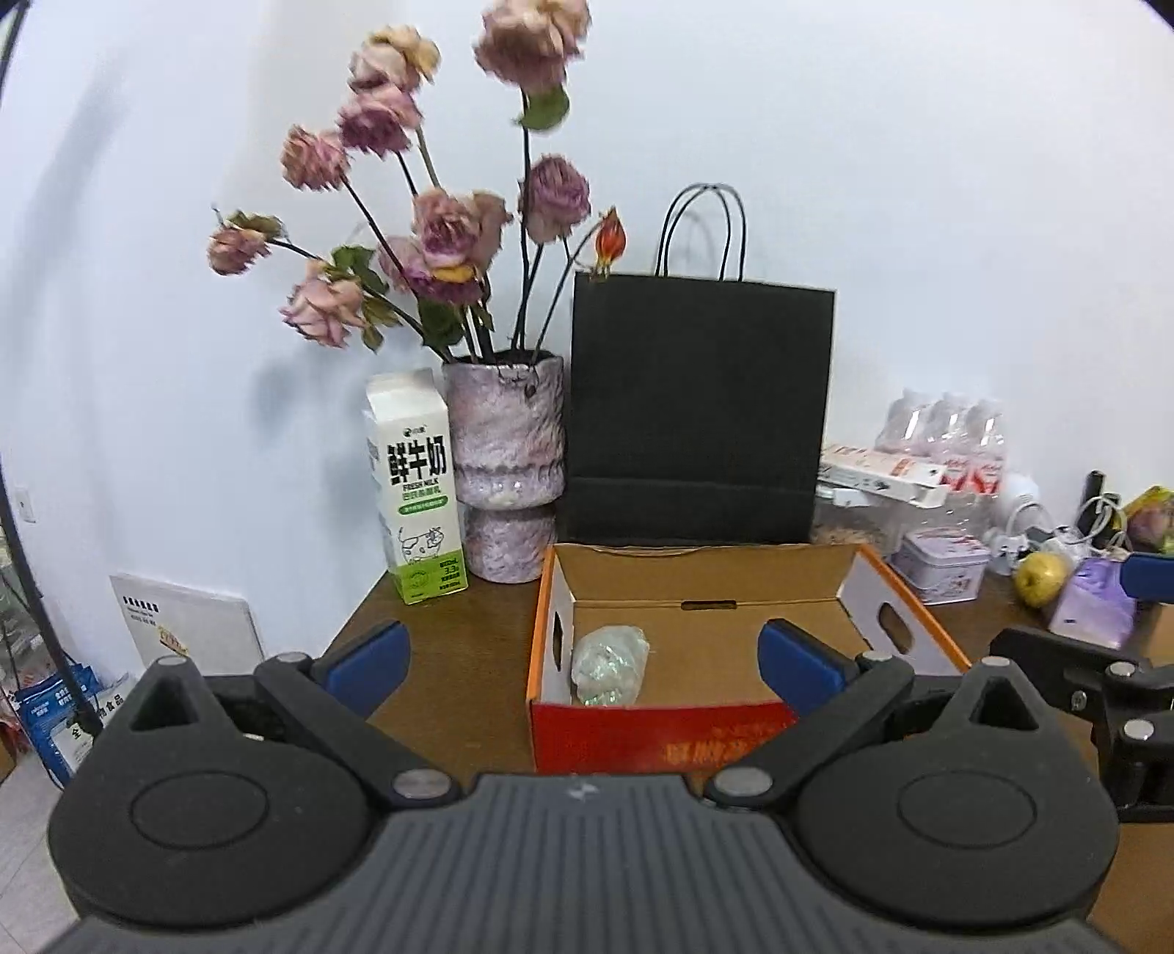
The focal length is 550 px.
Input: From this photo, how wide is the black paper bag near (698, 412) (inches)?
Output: 10.0in
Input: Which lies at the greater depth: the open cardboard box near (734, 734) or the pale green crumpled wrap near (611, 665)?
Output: the pale green crumpled wrap
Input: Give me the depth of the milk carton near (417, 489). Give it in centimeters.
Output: 51.9cm
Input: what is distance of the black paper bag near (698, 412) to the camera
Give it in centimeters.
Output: 51.8cm
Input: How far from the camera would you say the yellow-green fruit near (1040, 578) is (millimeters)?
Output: 472mm
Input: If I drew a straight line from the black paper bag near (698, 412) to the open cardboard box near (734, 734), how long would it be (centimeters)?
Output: 30.4cm
